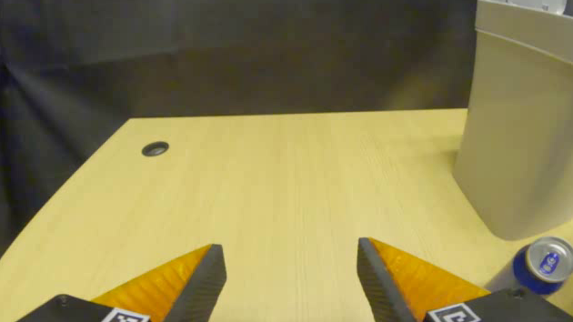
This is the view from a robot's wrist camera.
point (246, 48) rearward offset from point (508, 85) (centimeters): 27.8
point (59, 228) rearward offset from point (504, 35) (centimeters): 9.4
farther from lens, point (65, 79) or point (521, 168): point (65, 79)
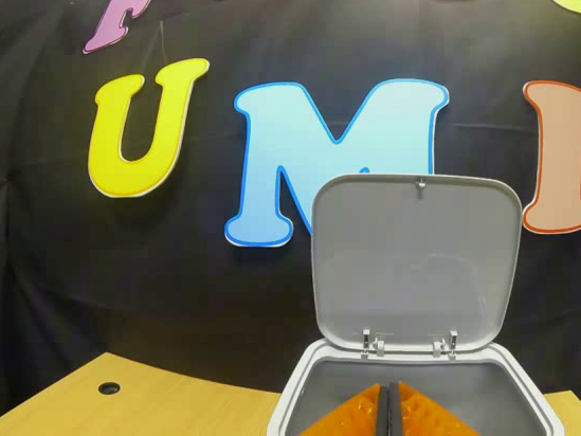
point (151, 170) rearward offset from point (498, 391) (centimeters): 35.3
farther from lens, point (459, 52) or point (268, 338): point (268, 338)
